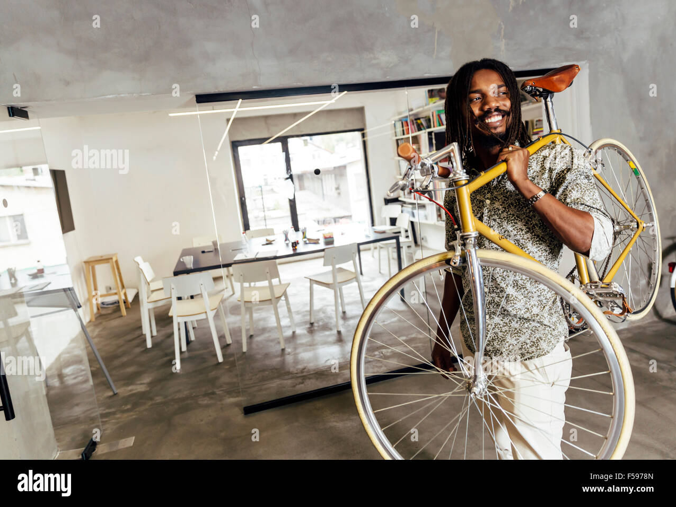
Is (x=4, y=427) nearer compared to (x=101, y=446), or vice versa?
(x=4, y=427)

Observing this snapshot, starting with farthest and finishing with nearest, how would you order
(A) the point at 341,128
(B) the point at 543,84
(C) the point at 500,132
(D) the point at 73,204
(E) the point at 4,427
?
(D) the point at 73,204
(A) the point at 341,128
(E) the point at 4,427
(B) the point at 543,84
(C) the point at 500,132

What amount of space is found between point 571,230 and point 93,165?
714 cm

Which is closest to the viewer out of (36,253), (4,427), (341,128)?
(4,427)

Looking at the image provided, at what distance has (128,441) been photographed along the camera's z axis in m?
2.69

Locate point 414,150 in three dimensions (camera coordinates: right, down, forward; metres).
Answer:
(0.20, -0.27, 1.14)

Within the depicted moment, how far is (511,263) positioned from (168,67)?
7.22 ft

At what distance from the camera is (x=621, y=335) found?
11.0 ft

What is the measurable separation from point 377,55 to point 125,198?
17.2 ft

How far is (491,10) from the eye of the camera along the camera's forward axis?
277cm

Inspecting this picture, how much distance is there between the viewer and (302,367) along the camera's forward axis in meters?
3.00

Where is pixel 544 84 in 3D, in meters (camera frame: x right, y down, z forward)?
(0.72, -0.59, 1.50)

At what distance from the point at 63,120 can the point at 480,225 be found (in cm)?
646

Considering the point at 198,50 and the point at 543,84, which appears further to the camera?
the point at 198,50

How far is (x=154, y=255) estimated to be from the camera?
6683 millimetres

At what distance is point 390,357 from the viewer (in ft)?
10.3

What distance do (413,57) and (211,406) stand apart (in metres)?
2.69

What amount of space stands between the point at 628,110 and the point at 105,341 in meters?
5.31

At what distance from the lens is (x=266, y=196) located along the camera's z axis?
2870mm

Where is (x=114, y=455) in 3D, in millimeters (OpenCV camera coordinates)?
(-1335, 1206, 2565)

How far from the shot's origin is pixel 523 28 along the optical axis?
2835 millimetres

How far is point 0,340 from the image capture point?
79.8 inches
